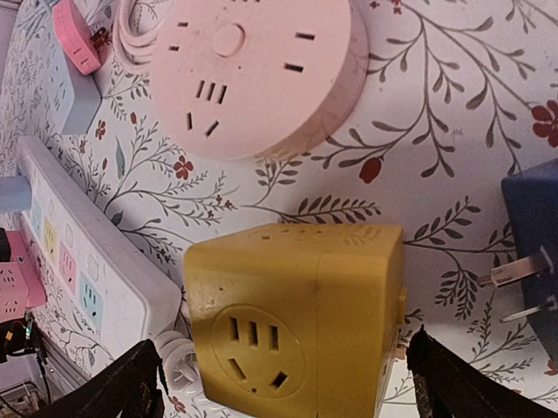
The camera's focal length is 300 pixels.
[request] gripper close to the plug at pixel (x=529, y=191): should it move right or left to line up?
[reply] Right
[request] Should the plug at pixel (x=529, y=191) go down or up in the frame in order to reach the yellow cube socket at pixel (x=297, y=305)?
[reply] Down
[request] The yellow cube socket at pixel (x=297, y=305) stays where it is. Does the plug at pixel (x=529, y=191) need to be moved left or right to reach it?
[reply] Left
